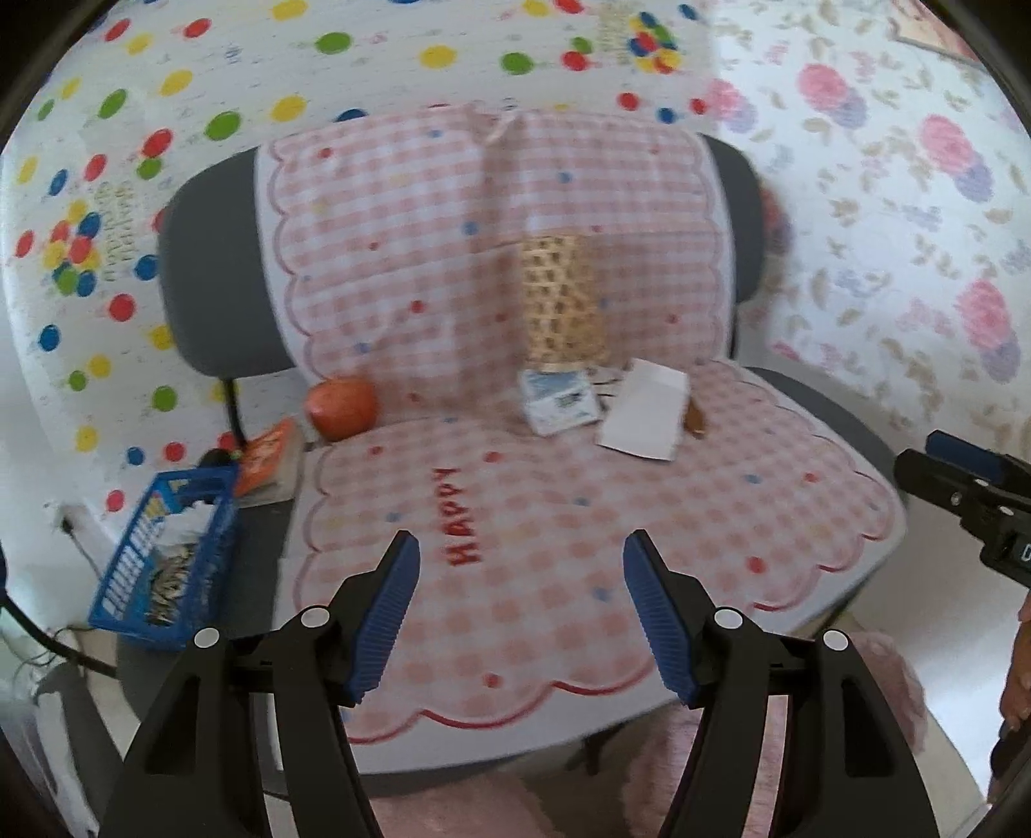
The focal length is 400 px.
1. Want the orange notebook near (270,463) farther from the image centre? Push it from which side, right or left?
Right
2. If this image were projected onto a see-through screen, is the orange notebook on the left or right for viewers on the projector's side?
Left
